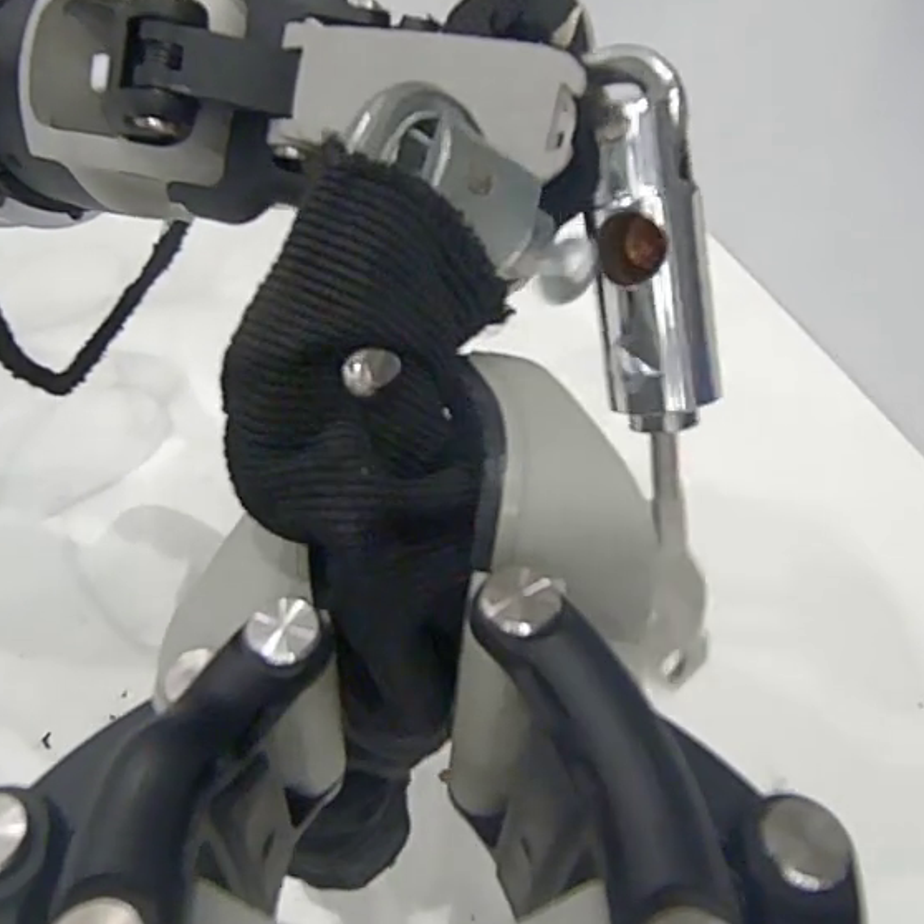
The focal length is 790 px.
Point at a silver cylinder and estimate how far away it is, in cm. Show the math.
Location: (648, 211)
Endpoints: (630, 46), (668, 429)
Span in the image = √((668 − 630)² + (429 − 46)²) = 385 px
Actual span ≈ 6.0 cm
Distance = focal length × actual span ÷ span in the image = 790 × 6.0 ÷ 385 = 12.3 cm
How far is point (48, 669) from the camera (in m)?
0.344
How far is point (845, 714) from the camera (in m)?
0.343
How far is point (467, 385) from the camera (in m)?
0.100
